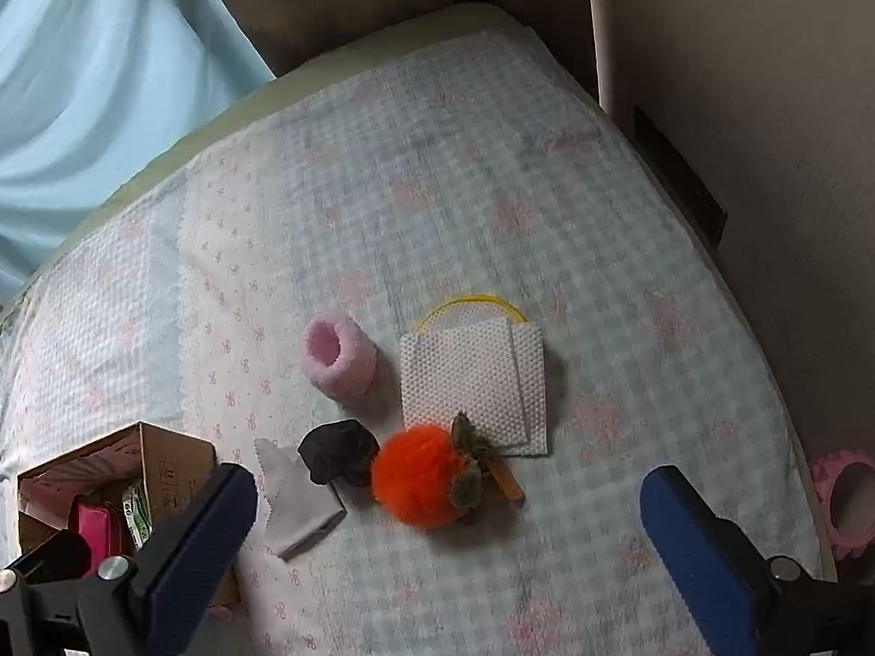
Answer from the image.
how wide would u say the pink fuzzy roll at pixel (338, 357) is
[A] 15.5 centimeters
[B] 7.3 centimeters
[B] 7.3 centimeters
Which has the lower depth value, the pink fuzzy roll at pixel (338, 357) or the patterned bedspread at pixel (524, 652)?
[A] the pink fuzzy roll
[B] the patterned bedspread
[B] the patterned bedspread
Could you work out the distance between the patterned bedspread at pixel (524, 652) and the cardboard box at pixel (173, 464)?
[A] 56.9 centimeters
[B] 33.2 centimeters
[B] 33.2 centimeters
